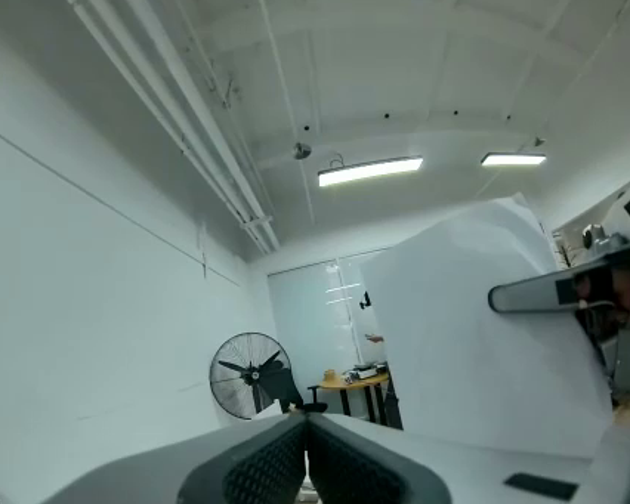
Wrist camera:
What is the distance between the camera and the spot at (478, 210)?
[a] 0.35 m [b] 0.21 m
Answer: [b] 0.21 m
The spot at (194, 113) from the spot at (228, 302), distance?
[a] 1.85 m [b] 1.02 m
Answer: [a] 1.85 m
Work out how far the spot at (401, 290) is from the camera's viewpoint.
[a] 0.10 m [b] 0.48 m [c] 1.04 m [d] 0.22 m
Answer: [d] 0.22 m
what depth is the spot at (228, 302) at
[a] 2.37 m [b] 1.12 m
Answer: [a] 2.37 m
